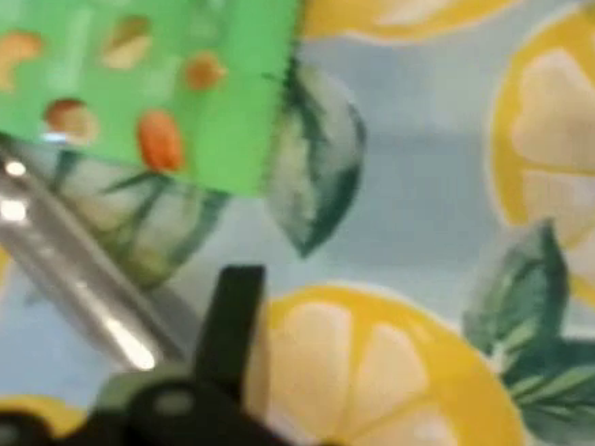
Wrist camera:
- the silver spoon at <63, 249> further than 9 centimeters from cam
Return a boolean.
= True
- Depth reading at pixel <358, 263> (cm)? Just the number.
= 22.1
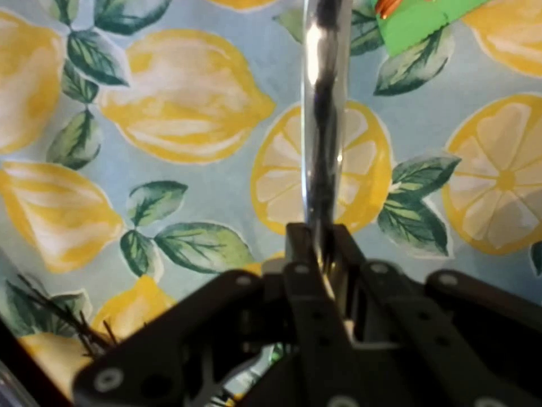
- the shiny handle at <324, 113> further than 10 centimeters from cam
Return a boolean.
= True
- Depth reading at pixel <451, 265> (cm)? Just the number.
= 23.5
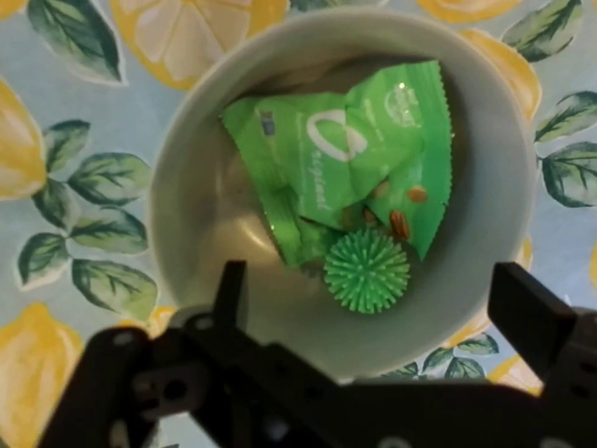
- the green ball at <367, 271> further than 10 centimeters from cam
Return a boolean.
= True
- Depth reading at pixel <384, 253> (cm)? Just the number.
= 20.1
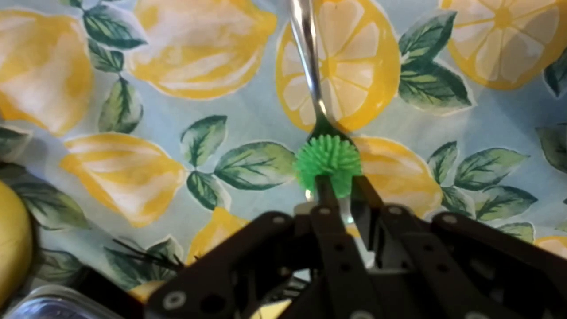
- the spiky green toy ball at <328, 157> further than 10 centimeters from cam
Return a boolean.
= True
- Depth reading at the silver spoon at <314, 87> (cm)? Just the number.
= 19.1
